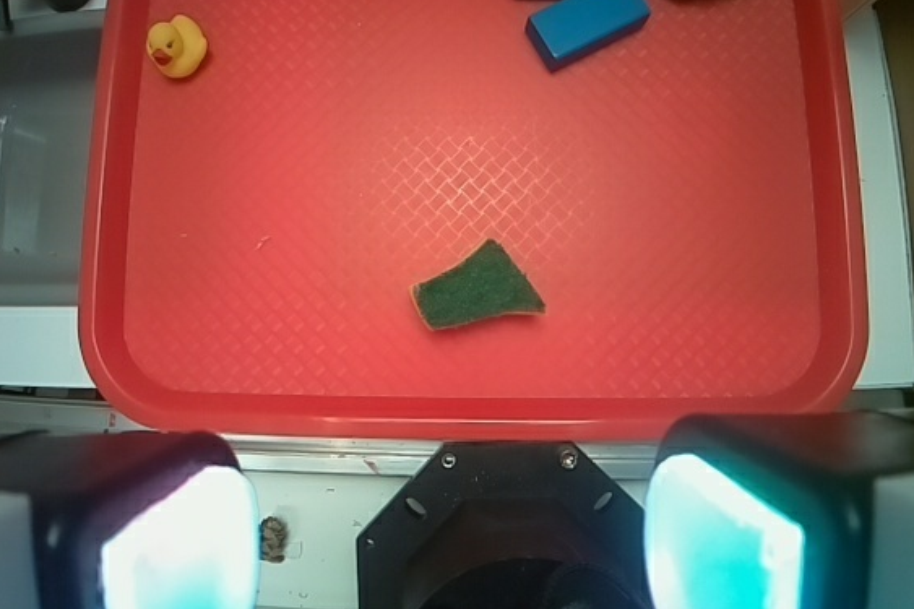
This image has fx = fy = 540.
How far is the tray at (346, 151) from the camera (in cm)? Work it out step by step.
Actual span ≈ 43.1 cm
Edge pixels: (91, 157), (854, 165)
Apparent span = √((854 − 91)² + (165 − 157)²) = 763 px
Depth = focal length × actual span ÷ apparent span = 540 × 43.1 ÷ 763 = 30.5 cm
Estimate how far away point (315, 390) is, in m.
0.293
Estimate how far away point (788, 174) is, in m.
0.293
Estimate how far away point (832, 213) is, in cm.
28.2
